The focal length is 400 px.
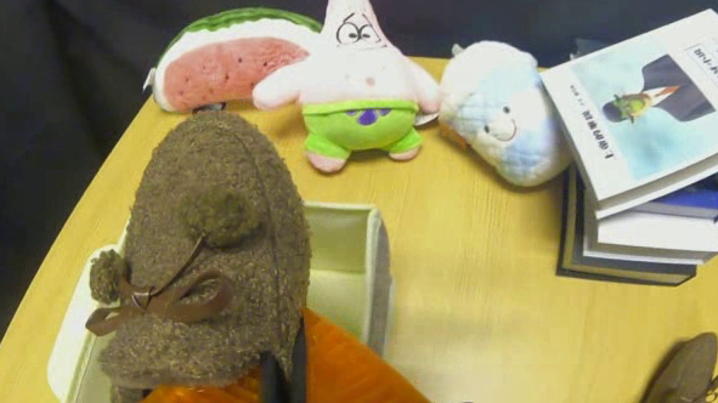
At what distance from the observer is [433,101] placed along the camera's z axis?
45.8 cm

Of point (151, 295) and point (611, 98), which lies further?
point (611, 98)

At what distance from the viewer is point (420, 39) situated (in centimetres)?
63.2

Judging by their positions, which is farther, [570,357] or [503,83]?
[503,83]

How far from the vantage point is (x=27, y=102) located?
64.8 centimetres

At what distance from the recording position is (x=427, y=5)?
1.863 feet

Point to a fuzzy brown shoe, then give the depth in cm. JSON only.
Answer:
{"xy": [211, 250], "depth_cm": 11.5}

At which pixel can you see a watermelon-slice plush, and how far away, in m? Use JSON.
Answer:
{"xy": [229, 63], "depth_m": 0.474}

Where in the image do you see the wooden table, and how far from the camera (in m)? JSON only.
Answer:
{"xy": [484, 312], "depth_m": 0.367}

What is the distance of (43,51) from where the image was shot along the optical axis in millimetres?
648

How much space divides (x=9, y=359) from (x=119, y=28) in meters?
0.777

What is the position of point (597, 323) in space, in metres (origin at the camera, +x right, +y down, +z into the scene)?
(0.248, 0.148, 0.338)

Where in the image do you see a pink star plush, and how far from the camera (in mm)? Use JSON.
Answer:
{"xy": [356, 80], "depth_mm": 403}

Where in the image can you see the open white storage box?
(350, 267)

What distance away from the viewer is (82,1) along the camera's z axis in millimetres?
607

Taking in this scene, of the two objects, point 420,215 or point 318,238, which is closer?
point 318,238

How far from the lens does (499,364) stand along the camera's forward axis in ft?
1.094

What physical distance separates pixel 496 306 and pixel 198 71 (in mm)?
494

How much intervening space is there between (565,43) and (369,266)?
611mm

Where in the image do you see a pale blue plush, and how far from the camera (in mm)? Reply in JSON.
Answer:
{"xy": [504, 117], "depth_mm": 381}

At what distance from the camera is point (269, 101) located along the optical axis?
0.434 metres

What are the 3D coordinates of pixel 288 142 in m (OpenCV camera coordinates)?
(-0.093, -0.090, 0.521)

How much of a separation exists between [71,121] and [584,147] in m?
1.043
